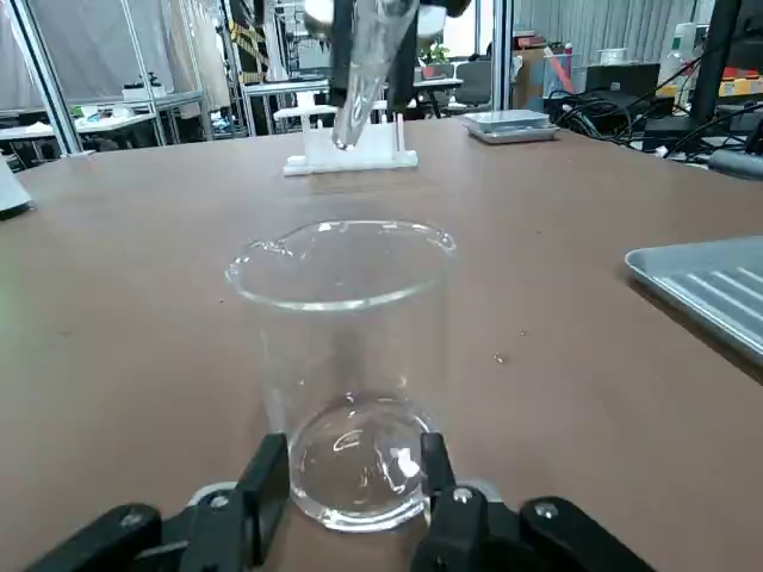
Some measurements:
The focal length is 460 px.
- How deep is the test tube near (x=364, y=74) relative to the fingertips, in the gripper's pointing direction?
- Around 6.8 inches.
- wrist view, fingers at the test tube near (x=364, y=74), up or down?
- Up.
